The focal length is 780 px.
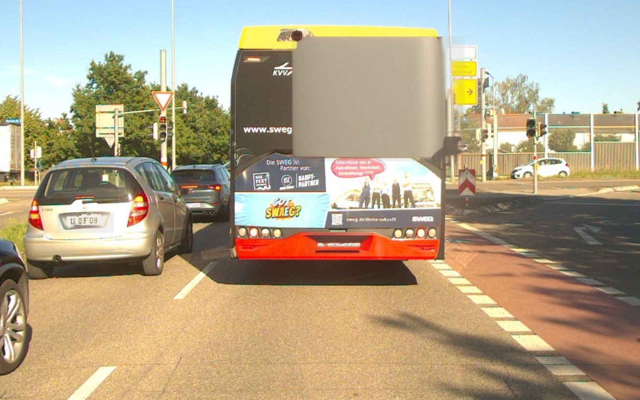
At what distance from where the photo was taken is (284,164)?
9033mm

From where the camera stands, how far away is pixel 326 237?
912 cm

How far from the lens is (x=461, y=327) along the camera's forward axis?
291 inches

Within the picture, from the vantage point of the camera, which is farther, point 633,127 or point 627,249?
point 633,127

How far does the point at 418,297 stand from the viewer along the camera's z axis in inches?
351

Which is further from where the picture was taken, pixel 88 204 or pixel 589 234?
pixel 589 234

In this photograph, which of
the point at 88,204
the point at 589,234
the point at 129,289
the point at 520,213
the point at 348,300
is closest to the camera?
the point at 348,300

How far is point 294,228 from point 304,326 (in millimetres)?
1079

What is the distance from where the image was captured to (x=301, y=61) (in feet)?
29.5

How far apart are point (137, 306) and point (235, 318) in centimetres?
131

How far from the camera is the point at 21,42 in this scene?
146 ft

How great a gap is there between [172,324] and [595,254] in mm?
8316

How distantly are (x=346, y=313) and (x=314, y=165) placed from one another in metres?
1.81

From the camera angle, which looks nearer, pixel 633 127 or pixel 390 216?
pixel 390 216

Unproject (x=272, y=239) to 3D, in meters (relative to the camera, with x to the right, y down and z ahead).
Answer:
(-0.55, 0.44, 9.10)

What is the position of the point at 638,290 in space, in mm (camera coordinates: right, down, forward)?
(3888, 1049, 9486)

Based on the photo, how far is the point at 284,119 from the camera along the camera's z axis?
8979mm

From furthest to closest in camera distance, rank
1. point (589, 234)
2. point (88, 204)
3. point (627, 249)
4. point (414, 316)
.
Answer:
1. point (589, 234)
2. point (627, 249)
3. point (88, 204)
4. point (414, 316)

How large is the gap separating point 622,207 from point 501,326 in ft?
62.1

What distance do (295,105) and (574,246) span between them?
7.63 metres

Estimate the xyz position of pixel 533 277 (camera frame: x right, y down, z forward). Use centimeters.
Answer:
(287, 99, 1052)

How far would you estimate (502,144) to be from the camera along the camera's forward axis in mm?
65288

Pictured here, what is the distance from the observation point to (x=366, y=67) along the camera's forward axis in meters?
8.96
